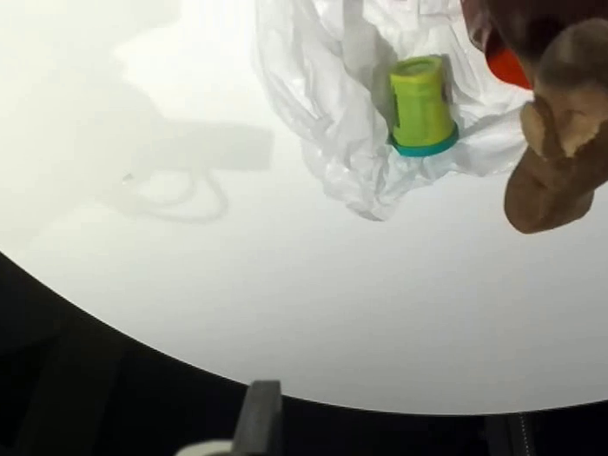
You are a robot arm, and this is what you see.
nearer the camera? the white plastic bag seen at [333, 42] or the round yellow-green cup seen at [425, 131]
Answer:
the white plastic bag
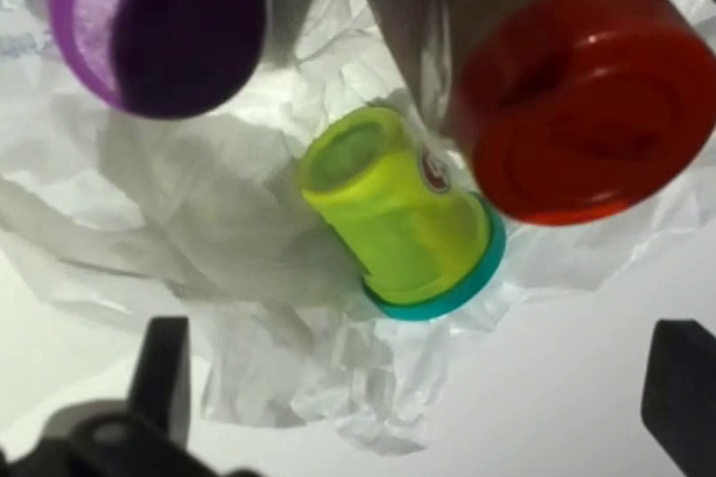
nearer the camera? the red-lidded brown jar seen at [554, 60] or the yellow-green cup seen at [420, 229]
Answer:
the red-lidded brown jar
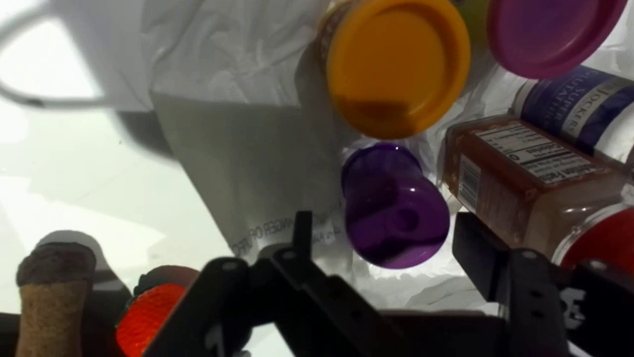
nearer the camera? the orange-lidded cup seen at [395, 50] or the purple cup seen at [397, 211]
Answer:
the orange-lidded cup
